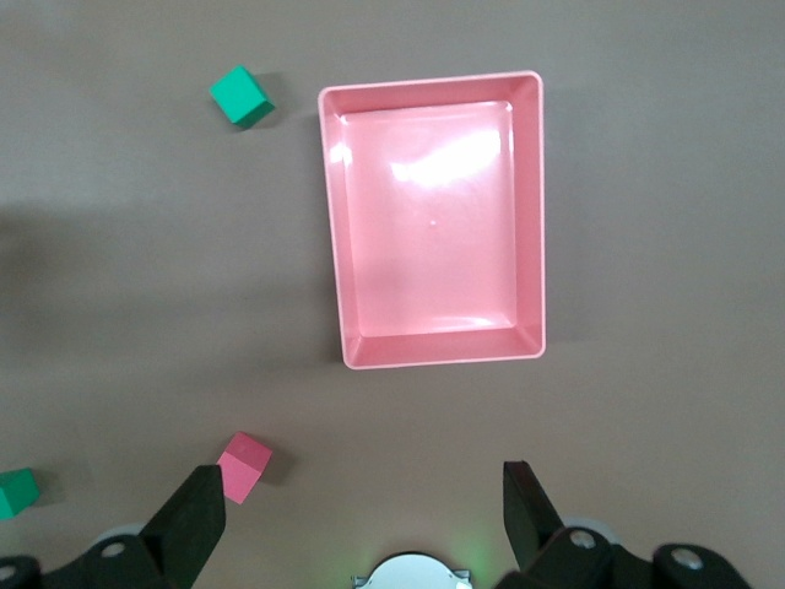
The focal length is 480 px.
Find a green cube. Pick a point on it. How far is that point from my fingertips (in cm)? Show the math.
Where the fingertips would meet: at (364, 469), depth ≈ 16.4 cm
Green cube: at (242, 96), depth ≈ 55.5 cm
Ahead = object depth - fingertip depth = 55.5 - 16.4 = 39.1 cm
Right of the fingertips ≈ -16.9 cm
Down from the fingertips ≈ -29.5 cm
Total distance = sqrt(ahead^2 + right^2 + down^2) = sqrt(39.1^2 + (-16.9)^2 + (-29.5)^2) = 51.8 cm
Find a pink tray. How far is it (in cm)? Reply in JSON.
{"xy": [433, 217], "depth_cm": 62.9}
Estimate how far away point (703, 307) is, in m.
0.648
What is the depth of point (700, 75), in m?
0.586
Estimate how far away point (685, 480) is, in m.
0.705
